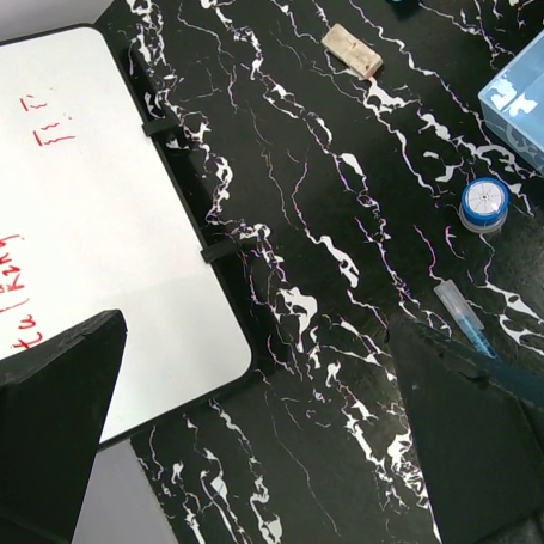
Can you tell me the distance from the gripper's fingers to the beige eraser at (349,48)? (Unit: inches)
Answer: 12.9
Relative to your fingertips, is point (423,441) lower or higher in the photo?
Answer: lower
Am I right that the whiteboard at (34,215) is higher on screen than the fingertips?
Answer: yes
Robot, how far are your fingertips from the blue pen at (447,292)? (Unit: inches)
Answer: 9.8
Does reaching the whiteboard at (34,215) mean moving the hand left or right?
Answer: left
